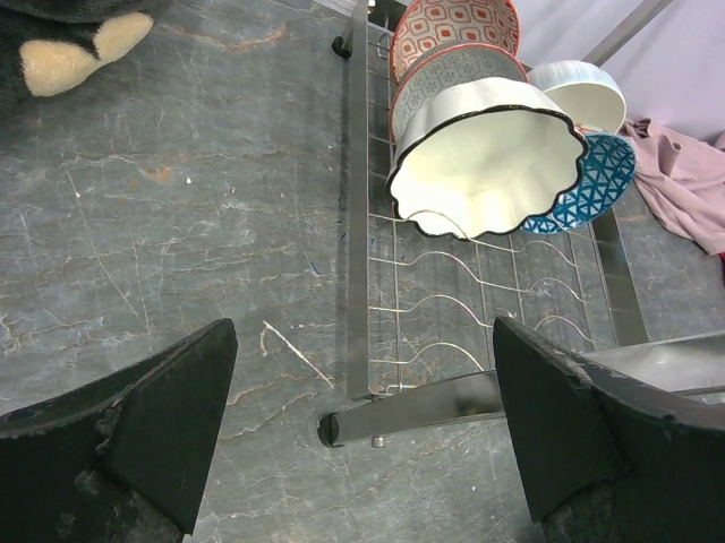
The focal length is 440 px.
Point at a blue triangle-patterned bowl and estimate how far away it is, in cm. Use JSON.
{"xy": [607, 164], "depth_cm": 40.3}
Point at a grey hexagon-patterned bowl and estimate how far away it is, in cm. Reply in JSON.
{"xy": [454, 62], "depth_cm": 33.3}
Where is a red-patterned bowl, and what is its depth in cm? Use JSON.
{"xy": [428, 23], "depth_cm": 41.8}
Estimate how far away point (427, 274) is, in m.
0.403
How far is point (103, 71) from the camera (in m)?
0.334
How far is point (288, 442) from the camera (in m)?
0.292
